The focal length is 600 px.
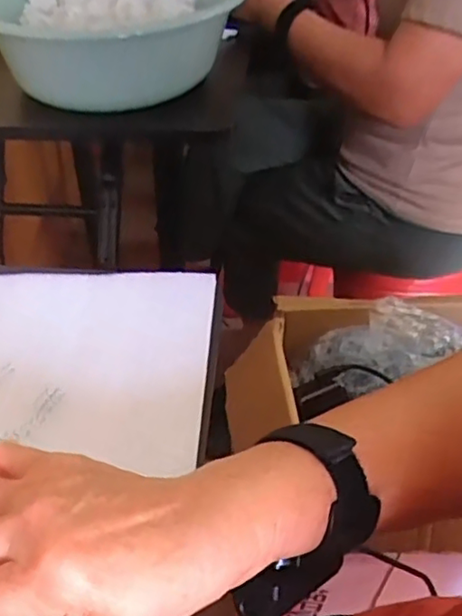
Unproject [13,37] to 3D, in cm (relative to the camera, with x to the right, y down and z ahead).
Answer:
(-21.4, -25.9, 62.0)

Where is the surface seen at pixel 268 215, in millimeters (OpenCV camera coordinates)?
(62, -159, 1156)

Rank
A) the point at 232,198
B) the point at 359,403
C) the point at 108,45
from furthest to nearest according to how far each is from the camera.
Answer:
the point at 232,198 → the point at 108,45 → the point at 359,403

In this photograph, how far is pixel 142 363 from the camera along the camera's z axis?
0.396 m

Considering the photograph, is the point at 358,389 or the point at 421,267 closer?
the point at 358,389

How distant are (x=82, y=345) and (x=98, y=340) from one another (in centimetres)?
1.1

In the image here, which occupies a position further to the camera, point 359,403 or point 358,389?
point 358,389

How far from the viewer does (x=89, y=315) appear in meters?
0.420

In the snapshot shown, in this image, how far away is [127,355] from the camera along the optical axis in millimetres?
400

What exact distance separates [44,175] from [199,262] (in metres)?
0.510

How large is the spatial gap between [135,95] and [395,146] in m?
0.388

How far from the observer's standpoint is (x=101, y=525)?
0.224 m

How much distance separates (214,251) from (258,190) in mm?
189

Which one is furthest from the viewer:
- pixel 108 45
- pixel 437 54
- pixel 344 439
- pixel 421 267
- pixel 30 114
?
pixel 421 267

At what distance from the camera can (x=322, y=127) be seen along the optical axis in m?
1.105

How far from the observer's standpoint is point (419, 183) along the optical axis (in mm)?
914

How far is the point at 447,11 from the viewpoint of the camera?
85.8cm

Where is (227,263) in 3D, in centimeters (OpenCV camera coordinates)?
(-1.1, -8.5, 129.1)

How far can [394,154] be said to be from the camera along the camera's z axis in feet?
3.021

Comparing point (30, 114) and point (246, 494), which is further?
point (30, 114)

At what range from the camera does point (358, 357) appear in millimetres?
677

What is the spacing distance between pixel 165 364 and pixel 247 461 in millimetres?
130

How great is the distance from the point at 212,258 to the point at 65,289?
2.811 ft
